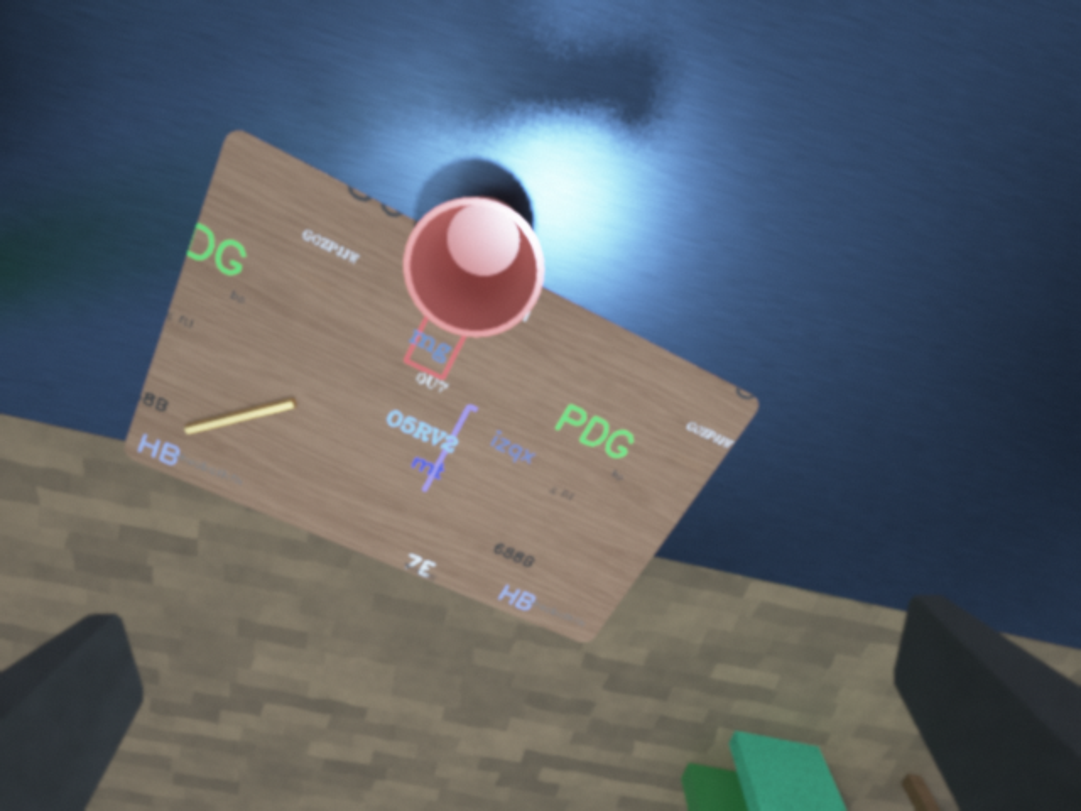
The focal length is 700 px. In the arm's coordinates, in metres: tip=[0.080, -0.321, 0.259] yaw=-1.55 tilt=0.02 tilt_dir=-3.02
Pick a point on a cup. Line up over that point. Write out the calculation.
Cup: at (473, 267)
Going straight down, the gripper lands at: (526, 239)
Error right in the image ≈ -0.034 m
Error up in the image ≈ -0.026 m
Image right, in the arm's axes = (cos(yaw), sin(yaw)) = (cos(-1.55), sin(-1.55)) = (0.021, -1.000)
Image up, in the arm's axes = (-sin(yaw), cos(yaw)) = (1.000, 0.021)
Move = error right × image right + error up × image up = -0.034 × (0.021, -1.000) + (-0.026) × (1.000, 0.021) = (-0.027, 0.033) m
Target = tip + move = (0.080, -0.321) + (-0.027, 0.033) = (0.053, -0.288) m
Length of the move = √((-0.027)² + 0.033²) = 0.043 m
Lined up already (within 0.02 m)? 0.043 ≥ 0.02, so no
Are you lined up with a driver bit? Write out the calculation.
Driver bit: at (240, 416)
Going straight down, the gripper lands at: (526, 239)
Error right in the image ≈ -0.194 m
Error up in the image ≈ -0.121 m
Image right, in the arm's axes = (cos(yaw), sin(yaw)) = (cos(-1.55), sin(-1.55)) = (0.021, -1.000)
Image up, in the arm's axes = (-sin(yaw), cos(yaw)) = (1.000, 0.021)
Move = error right × image right + error up × image up = -0.194 × (0.021, -1.000) + (-0.121) × (1.000, 0.021) = (-0.125, 0.191) m
Target = tip + move = (0.080, -0.321) + (-0.125, 0.191) = (-0.045, -0.130) m
Length of the move = √((-0.125)² + 0.191²) = 0.228 m
Lined up (within 0.02 m)? 0.228 ≥ 0.02, so no
